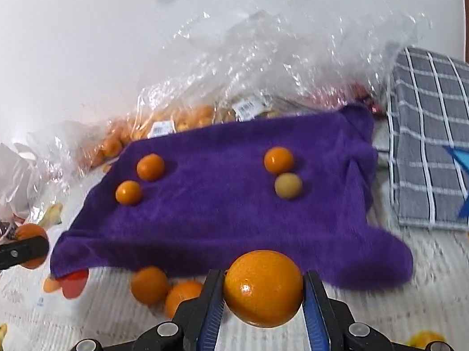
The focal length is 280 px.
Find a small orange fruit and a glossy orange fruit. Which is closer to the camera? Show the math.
Small orange fruit: pixel (263, 283), depth: about 10.1 cm
Glossy orange fruit: pixel (150, 169), depth: about 35.5 cm
Comparison: 10.1 < 35.5
Closer: small orange fruit
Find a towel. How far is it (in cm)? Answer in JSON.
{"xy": [214, 209], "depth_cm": 29.9}
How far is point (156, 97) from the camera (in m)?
0.451
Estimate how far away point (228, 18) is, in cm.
40.9
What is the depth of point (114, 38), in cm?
41.7
